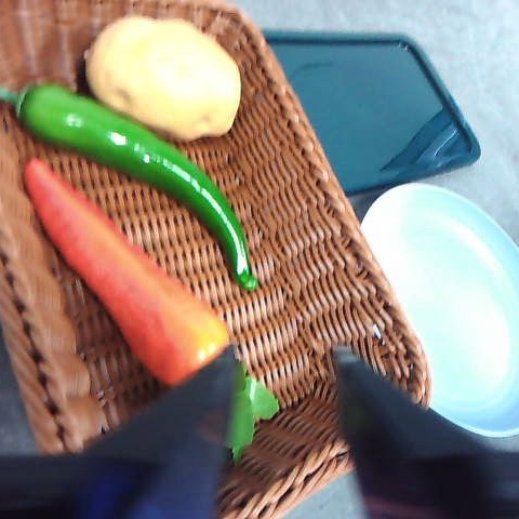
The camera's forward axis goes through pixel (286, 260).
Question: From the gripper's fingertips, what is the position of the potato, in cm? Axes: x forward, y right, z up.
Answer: (15.5, -7.2, 13.7)

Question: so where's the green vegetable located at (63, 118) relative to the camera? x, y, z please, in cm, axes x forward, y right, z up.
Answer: (26.0, -11.7, 7.5)

